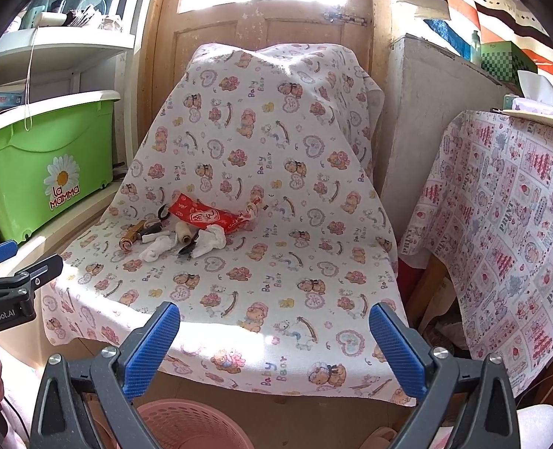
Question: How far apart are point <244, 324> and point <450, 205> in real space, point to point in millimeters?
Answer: 507 millimetres

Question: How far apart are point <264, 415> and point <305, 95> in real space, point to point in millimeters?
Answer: 698 millimetres

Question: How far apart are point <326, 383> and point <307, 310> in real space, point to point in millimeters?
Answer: 92 millimetres

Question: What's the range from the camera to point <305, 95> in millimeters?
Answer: 308 millimetres

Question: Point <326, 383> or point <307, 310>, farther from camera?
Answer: point <307, 310>

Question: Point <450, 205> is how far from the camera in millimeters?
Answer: 417 millimetres

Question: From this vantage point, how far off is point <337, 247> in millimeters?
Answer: 383 millimetres

